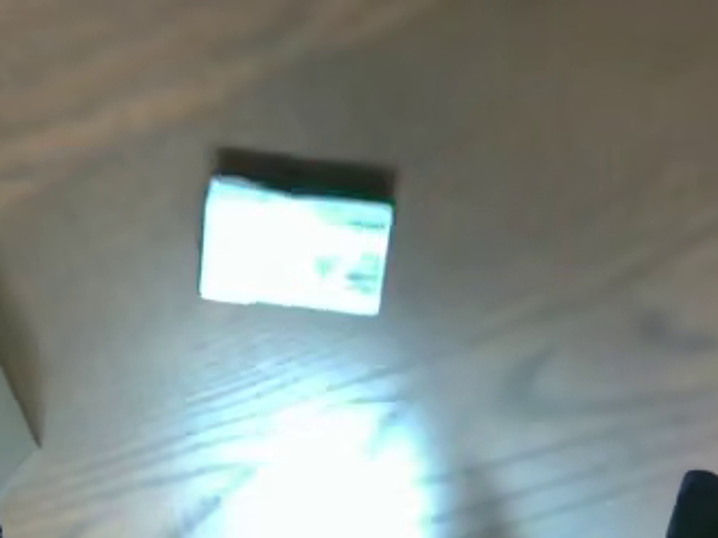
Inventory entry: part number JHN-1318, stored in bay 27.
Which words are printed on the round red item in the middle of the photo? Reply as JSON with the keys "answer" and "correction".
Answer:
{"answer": null, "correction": "The item near the middle is not round and red; it is rectangular and looks mostly white with a greenish tint, and no words on it can be read."}
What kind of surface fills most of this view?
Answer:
Brownish wood with visible grain
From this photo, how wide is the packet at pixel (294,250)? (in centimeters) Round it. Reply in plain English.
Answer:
From the image, the width of the packet at pixel (294,250) is estimated at 9 centimeters.
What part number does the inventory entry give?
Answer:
The part number given is JHN-1318.
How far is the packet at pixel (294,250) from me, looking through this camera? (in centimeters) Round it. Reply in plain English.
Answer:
By my estimate, the packet at pixel (294,250) is 33 centimeters from the camera.
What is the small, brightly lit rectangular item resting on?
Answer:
A wooden surface
